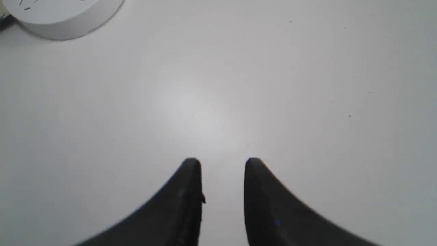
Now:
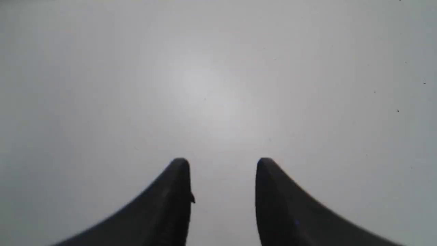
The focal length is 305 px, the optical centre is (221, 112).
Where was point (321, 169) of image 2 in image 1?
[291, 168]
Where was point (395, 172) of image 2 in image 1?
[352, 166]
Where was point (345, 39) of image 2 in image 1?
[305, 60]
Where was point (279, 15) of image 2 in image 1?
[250, 43]
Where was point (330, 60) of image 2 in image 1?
[293, 78]
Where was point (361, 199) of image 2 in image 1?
[325, 190]
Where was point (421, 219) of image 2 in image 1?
[376, 204]
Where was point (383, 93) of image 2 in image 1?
[338, 102]
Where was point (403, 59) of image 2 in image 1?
[353, 74]
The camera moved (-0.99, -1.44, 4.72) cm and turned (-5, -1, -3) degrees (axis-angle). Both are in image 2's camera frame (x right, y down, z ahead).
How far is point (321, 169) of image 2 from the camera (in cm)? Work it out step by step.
In image 1: (291, 168)
Lens distortion: small
With the camera's turn undone = (291, 168) rotated by (5, 1, 3) degrees = (293, 145)
Parallax in x = 293 - 321 = -28 px
Pixels from centre = 293 - 221 = 72 px
Depth = (focal length * move right - pixels from centre * move ahead) / parallax = (305 * (-0.99) - 72 * 4.72) / (-28) = (-301.95 - 339.84) / (-28) = -641.79 / (-28) = 22.9 cm
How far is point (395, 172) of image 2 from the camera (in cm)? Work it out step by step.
In image 1: (352, 166)
Lens distortion: small
With the camera's turn undone = (352, 166) rotated by (5, 1, 3) degrees = (354, 146)
Parallax in x = 354 - 395 = -41 px
Pixels from centre = 354 - 221 = 133 px
Depth = (focal length * move right - pixels from centre * move ahead) / parallax = (305 * (-0.99) - 133 * 4.72) / (-41) = (-301.95 - 627.76) / (-41) = -929.71 / (-41) = 22.7 cm
